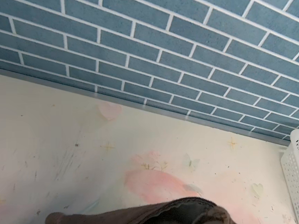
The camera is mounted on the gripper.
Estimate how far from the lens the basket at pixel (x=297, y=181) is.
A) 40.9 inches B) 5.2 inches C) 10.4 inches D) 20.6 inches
D
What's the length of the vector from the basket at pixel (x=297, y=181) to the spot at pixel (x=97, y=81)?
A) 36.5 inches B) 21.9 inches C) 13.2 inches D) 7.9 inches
B
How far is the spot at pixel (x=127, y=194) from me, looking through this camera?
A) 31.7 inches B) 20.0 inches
B
